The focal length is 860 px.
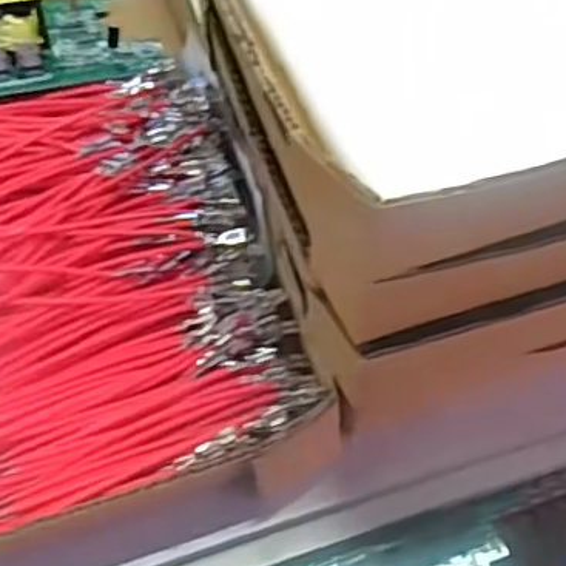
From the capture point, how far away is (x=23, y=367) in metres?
0.333

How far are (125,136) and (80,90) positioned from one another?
6.3 centimetres

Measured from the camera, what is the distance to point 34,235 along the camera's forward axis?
35.5 cm

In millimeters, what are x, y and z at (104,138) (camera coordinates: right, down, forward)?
(-76, -62, 367)

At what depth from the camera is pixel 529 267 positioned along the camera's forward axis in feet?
0.951

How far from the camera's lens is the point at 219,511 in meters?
0.319

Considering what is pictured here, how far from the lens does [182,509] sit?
0.320m

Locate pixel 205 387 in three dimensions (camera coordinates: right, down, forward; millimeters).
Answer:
(-28, 38, 320)

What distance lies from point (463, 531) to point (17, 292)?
194mm

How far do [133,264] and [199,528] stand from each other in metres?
0.103

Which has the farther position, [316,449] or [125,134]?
[125,134]

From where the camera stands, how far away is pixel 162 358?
1.079 feet

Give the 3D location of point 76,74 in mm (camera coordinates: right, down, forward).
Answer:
(-102, -103, 425)

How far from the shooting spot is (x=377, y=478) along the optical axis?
33.0 cm

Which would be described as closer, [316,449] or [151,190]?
[316,449]

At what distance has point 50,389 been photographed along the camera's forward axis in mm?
329

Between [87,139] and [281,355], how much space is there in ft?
0.418

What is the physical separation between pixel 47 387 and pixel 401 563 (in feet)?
0.479

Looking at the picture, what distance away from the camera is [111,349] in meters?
0.333

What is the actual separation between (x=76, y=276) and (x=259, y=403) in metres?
0.092
